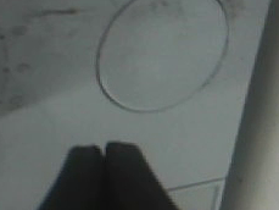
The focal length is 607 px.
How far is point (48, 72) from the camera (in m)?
0.137
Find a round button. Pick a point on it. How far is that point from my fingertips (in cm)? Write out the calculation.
Where the fingertips would meet: at (100, 189), depth ≈ 12.0 cm
Round button: at (161, 47), depth ≈ 14.6 cm
Ahead = object depth − fingertip depth = 14.6 − 12.0 = 2.6 cm
Right of the fingertips ≈ 1.5 cm
Down from the fingertips ≈ -2.8 cm
Distance = √(ahead² + right² + down²) = √(2.6² + 1.5² + (-2.8)²) = 4.1 cm
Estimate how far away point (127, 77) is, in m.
0.146
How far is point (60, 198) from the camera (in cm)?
9.3
